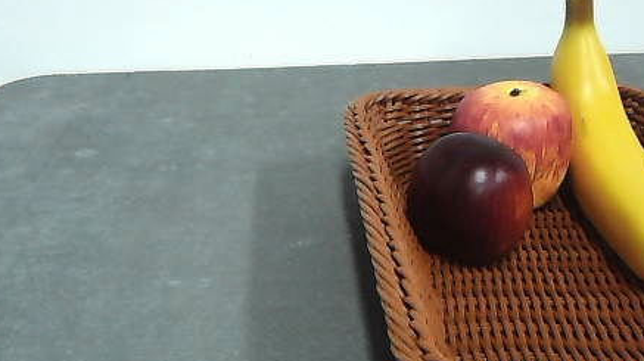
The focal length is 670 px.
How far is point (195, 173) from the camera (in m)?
0.489
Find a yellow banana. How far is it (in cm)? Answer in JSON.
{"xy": [618, 162], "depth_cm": 35.2}
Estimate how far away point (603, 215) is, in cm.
34.8
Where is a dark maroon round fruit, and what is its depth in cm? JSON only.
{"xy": [470, 196], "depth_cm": 32.5}
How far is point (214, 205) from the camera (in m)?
0.445
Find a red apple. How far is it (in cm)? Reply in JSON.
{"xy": [515, 133], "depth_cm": 35.9}
